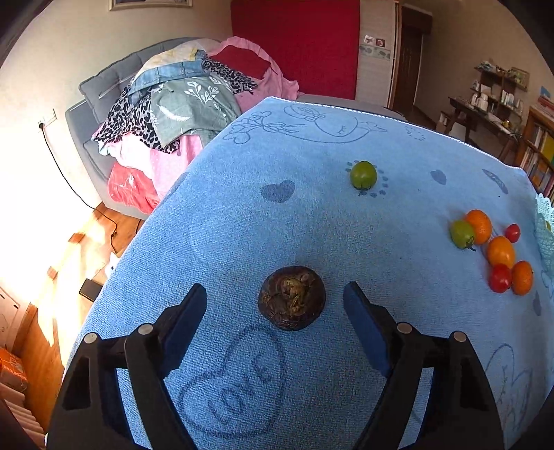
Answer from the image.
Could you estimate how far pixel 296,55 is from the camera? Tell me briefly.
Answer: Maybe 2.150 m.
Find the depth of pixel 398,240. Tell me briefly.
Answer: Somewhere near 0.166 m.
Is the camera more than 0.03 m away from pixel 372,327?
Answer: yep
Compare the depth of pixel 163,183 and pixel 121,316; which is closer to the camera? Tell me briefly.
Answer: Pixel 121,316, by the look of it.
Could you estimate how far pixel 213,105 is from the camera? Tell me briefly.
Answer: Somewhere near 0.731 m.
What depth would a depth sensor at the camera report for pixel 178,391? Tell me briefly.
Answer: The camera is 0.092 m from pixel 178,391.
